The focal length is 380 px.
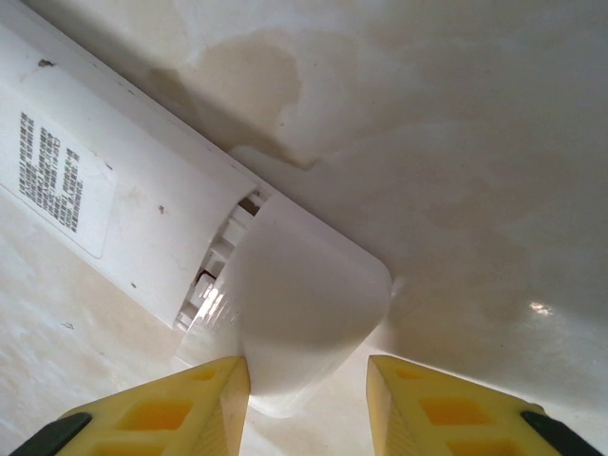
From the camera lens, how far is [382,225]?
8.6 cm

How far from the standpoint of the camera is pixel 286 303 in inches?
3.30

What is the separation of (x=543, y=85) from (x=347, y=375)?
0.283 ft

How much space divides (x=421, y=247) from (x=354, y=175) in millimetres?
22

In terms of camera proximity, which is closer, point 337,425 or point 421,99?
point 421,99

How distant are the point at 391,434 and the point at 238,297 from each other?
42 millimetres

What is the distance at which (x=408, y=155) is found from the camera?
0.077m

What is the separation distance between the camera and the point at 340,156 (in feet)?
0.271

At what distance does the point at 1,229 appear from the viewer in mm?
146

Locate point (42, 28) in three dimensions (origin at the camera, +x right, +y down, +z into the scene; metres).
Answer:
(-0.064, -0.050, 0.090)

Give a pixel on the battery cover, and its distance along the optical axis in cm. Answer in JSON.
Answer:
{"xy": [304, 295], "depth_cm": 8.3}

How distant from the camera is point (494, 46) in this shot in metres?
0.064

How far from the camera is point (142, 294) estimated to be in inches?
3.98

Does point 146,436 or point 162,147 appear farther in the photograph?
point 162,147

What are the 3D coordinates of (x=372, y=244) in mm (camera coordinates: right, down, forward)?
(16, 3, 89)

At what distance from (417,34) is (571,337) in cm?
7.1

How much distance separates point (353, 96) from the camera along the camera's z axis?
7.6 centimetres
